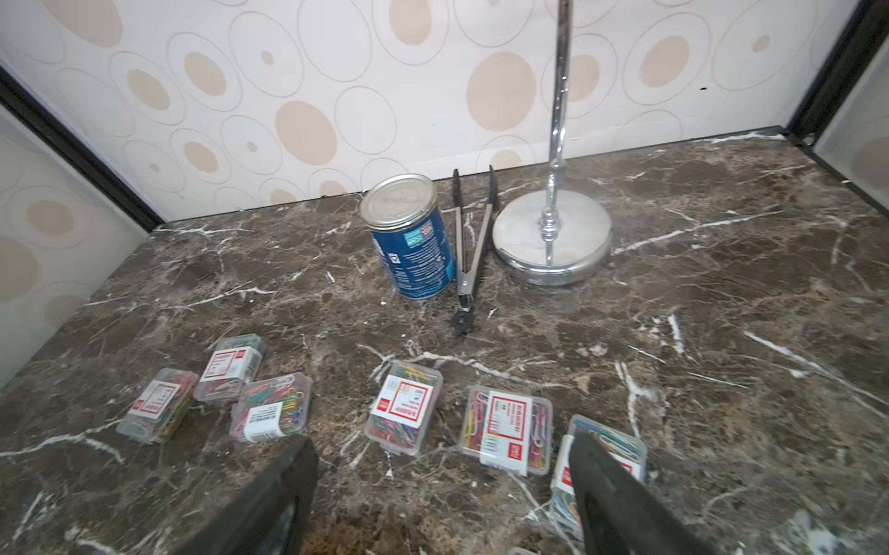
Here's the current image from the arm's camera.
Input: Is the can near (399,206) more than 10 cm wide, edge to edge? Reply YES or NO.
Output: NO
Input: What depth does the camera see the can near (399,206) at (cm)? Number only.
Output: 31.7
